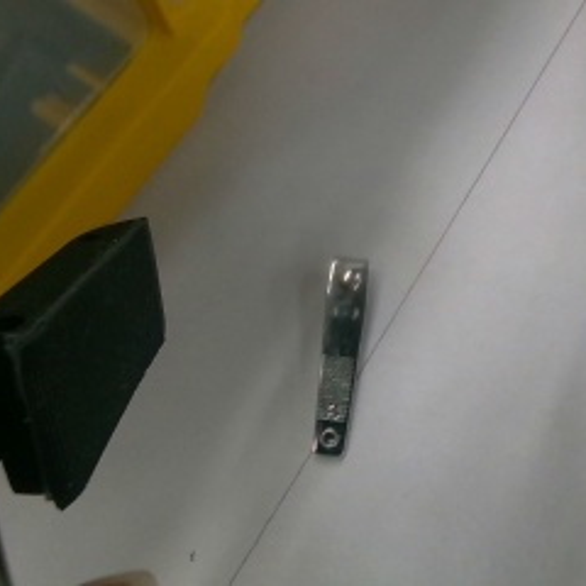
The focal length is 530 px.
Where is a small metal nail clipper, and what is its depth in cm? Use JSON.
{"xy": [343, 355], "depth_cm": 15.9}
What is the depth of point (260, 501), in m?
0.152
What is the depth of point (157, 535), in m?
0.151
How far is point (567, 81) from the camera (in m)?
0.185
